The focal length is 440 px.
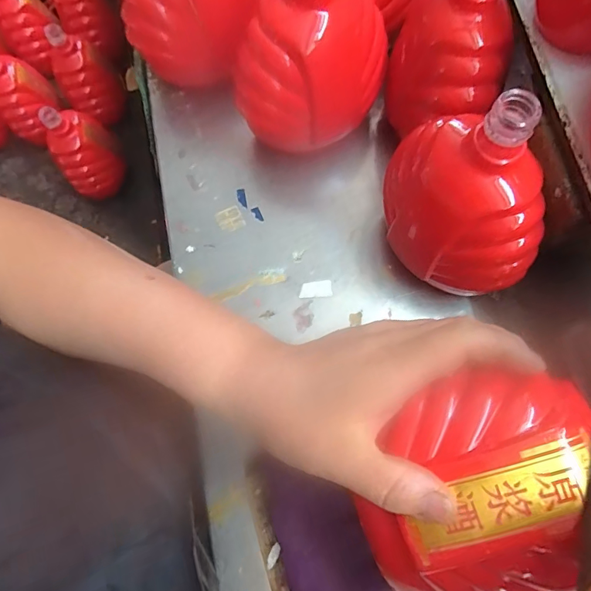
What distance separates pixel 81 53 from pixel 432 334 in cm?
82.0

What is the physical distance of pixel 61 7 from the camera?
32.23 inches

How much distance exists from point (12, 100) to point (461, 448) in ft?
2.90

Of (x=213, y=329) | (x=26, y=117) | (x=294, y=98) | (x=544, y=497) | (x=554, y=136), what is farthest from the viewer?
(x=26, y=117)

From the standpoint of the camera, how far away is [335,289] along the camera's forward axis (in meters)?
0.38

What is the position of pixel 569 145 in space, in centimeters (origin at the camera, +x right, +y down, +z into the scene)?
(18.0, -9.8, 27.9)

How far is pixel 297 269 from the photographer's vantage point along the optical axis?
0.39 metres

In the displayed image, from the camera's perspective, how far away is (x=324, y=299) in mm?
382

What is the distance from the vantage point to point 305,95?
0.37 metres

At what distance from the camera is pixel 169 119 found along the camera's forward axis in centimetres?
45.2

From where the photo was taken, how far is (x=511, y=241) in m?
0.28

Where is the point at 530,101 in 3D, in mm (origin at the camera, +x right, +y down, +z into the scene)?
(126, -104, 231)

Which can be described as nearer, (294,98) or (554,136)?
(554,136)

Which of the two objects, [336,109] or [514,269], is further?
[336,109]

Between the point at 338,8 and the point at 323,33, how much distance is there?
18mm

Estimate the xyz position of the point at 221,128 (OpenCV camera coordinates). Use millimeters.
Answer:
(-72, -164, 446)

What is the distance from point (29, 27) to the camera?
83.4 centimetres

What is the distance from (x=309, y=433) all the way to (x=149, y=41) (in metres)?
0.38

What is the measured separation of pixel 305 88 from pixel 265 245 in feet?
0.44

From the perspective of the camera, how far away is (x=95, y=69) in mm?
783

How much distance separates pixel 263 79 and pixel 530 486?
0.33m

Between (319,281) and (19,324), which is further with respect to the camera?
(319,281)

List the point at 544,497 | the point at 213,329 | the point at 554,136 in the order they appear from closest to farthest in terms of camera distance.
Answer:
1. the point at 544,497
2. the point at 213,329
3. the point at 554,136
